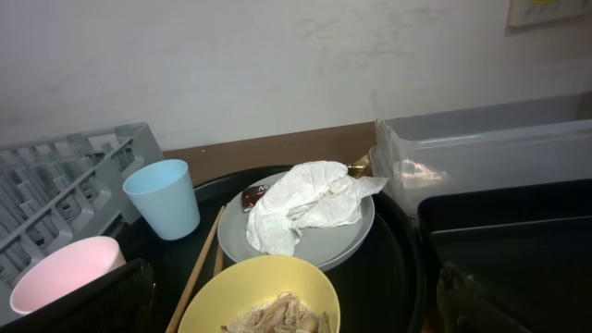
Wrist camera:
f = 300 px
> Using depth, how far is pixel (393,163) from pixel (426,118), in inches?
~10.1 inches
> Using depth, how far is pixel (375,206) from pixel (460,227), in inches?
~3.6 inches
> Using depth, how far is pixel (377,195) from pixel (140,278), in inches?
~12.4 inches
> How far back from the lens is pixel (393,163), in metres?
~0.334 metres
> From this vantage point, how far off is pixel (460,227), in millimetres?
~317 millimetres
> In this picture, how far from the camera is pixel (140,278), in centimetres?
~8.7 centimetres
